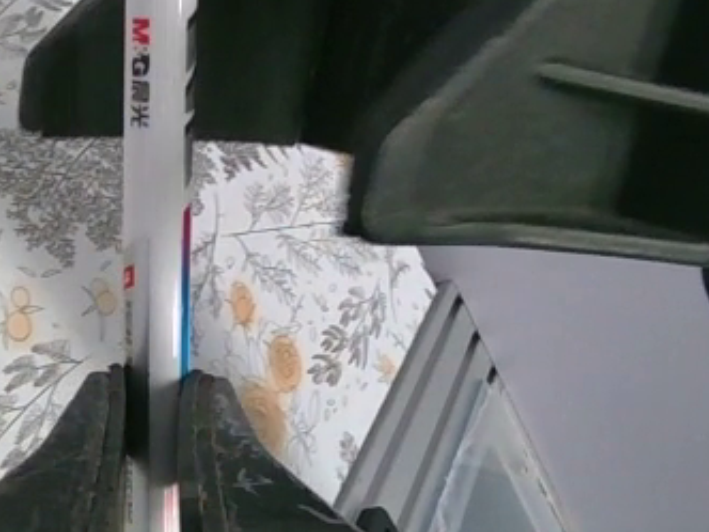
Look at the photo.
<question>What's the range from the camera to point (419, 522)? Measure in inches. Just the number.</question>
<answer>20.6</answer>
<question>how far away is point (246, 178) from the camera in this shot
Measure in inches. Just the number.</question>
<answer>18.5</answer>
<question>What's the range from the camera to point (231, 462)? Measure in inches. Just the number.</question>
<answer>3.9</answer>
<question>How far from the camera would you say point (161, 191) is? Measure in inches. Just the number.</question>
<answer>5.0</answer>
